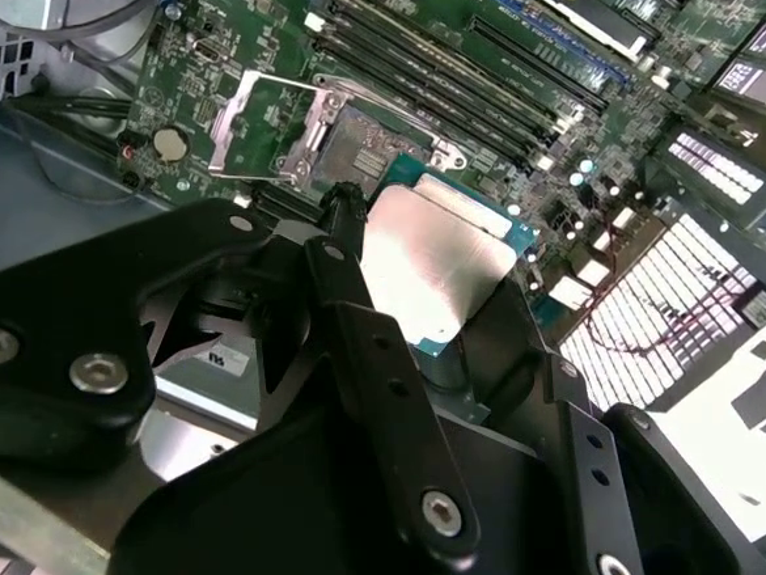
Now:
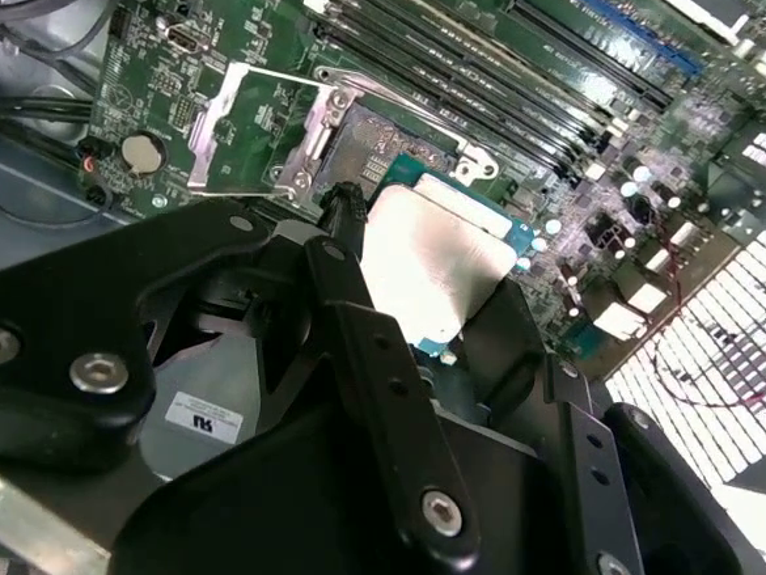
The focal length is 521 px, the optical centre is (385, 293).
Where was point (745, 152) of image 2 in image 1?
[670, 149]
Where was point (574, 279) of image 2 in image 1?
[533, 257]
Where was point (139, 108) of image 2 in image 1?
[169, 106]
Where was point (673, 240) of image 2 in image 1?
[616, 223]
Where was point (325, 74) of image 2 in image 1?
[322, 80]
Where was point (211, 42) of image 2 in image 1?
[230, 53]
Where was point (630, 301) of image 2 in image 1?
[579, 276]
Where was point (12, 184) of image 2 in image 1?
[63, 168]
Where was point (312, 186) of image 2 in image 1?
[310, 174]
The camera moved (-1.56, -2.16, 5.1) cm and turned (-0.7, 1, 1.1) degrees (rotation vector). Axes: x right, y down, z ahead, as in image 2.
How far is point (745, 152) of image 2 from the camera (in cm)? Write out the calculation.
In image 1: (670, 149)
Lens distortion: small
With the camera's turn undone = (670, 149) rotated by (0.7, -1, -1.1) degrees = (656, 138)
Parallax in x = 656 - 745 = -89 px
Pixels from centre = 656 - 385 = 271 px
Depth = (focal length × move right - pixels from centre × move ahead) / parallax = (521 × (-1.56) - 271 × 5.1) / (-89) = (-812.76 - 1382.1) / (-89) = -2194.86 / (-89) = 24.7 cm
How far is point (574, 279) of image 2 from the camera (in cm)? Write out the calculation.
In image 1: (533, 257)
Lens distortion: small
With the camera's turn undone = (533, 257) rotated by (0.7, -1, -1.1) degrees = (523, 248)
Parallax in x = 523 - 574 = -51 px
Pixels from centre = 523 - 385 = 138 px
Depth = (focal length × move right - pixels from centre × move ahead) / parallax = (521 × (-1.56) - 138 × 5.1) / (-51) = (-812.76 - 703.8) / (-51) = -1516.56 / (-51) = 29.7 cm
